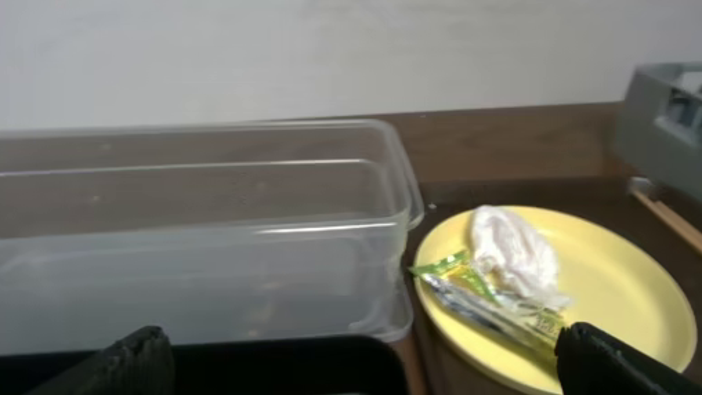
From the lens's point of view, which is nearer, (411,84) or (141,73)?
(141,73)

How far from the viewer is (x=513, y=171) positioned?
489 millimetres

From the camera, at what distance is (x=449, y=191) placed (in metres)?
0.44

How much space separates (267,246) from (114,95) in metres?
0.42

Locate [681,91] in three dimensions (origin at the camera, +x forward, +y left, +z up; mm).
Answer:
(433, -330, 105)

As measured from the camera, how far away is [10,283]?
0.807 ft

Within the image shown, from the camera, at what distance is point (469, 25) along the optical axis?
1.881 feet

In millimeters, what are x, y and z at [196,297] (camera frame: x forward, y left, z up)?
(266, 90, -59)

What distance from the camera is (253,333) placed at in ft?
0.95

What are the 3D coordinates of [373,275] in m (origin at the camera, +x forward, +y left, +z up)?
(0.270, -0.014, -0.047)

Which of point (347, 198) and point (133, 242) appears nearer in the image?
point (133, 242)

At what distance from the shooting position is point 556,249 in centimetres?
36.6

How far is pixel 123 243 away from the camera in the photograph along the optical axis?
9.13 inches

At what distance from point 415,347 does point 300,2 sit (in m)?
0.42

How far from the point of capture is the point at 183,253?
24.2 centimetres

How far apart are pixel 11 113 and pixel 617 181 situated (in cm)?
69.4

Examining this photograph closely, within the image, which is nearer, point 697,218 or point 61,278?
point 61,278

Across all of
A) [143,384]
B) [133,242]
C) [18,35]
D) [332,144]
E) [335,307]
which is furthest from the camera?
[18,35]

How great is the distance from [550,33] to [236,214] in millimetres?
486

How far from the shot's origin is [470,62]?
599 mm

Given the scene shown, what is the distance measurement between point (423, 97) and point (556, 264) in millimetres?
348

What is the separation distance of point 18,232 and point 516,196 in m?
0.43

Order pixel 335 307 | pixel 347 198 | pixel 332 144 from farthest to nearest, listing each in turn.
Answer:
pixel 347 198
pixel 332 144
pixel 335 307
